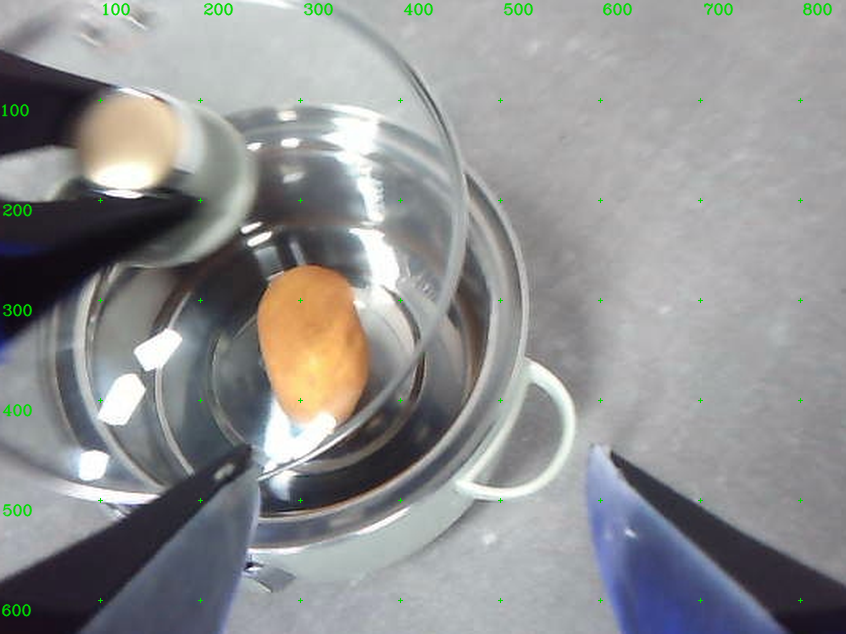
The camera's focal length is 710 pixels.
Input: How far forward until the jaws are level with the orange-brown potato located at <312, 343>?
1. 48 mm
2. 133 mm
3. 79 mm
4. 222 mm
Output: 4
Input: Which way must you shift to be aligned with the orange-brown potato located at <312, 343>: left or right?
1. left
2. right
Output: 1
